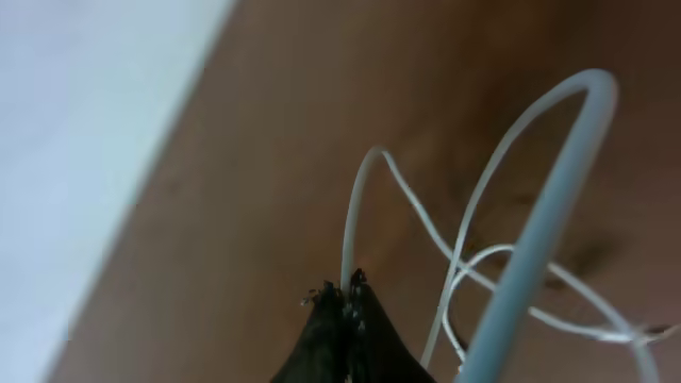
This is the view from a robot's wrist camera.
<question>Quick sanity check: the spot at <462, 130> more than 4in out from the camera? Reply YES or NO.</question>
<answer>YES</answer>
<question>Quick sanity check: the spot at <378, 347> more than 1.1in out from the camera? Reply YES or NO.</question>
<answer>YES</answer>
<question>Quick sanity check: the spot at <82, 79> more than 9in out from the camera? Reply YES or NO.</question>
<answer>YES</answer>
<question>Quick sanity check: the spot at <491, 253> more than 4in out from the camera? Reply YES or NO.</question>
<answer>YES</answer>
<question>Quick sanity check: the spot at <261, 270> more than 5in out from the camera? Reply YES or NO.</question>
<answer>YES</answer>
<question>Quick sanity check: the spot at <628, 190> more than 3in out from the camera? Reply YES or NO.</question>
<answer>YES</answer>
